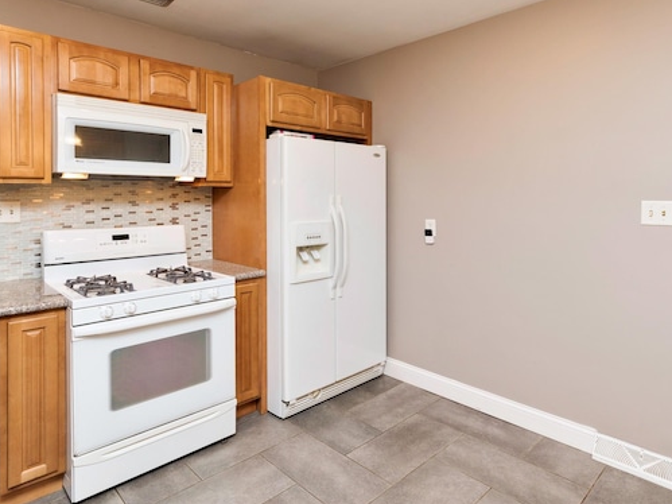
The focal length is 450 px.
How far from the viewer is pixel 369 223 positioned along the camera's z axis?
3.19m

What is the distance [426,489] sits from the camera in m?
2.12

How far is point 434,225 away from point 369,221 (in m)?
0.45

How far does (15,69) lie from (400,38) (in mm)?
2303

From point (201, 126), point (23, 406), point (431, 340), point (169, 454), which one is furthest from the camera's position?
point (431, 340)

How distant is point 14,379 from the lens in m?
1.85

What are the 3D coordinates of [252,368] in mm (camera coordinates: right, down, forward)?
(-519, 721, 2768)

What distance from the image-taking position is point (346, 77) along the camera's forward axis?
3.64 m

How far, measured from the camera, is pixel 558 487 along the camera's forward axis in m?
2.16

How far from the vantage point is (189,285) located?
2275 millimetres

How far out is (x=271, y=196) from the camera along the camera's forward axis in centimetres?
274

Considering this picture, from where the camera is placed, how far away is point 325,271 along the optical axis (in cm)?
292

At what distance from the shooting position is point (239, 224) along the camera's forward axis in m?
2.95

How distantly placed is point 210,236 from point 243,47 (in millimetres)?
1406

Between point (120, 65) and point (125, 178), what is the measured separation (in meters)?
0.68

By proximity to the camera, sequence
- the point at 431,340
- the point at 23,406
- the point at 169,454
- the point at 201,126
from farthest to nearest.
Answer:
the point at 431,340
the point at 201,126
the point at 169,454
the point at 23,406

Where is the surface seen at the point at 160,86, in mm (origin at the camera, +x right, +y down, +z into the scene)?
(-1000, -941, 2518)

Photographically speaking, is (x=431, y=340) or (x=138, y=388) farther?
(x=431, y=340)

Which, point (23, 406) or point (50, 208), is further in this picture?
point (50, 208)

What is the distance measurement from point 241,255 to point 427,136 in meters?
1.51

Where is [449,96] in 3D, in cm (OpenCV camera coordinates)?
(75, -103, 299)

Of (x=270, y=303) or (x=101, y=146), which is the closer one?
(x=101, y=146)

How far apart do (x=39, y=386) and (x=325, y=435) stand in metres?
1.47
